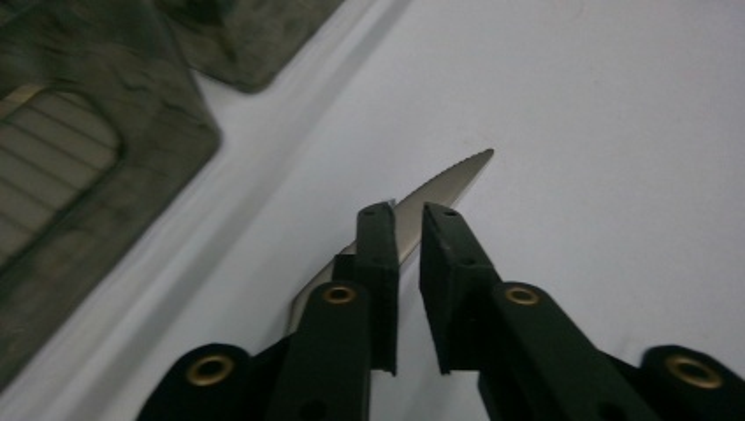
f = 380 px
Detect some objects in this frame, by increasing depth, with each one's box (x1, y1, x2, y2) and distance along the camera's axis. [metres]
transparent gray plastic container: [0, 0, 218, 388]; 0.106 m
serrated knife: [288, 149, 494, 333]; 0.149 m
transparent gray plastic container: [155, 0, 343, 93]; 0.150 m

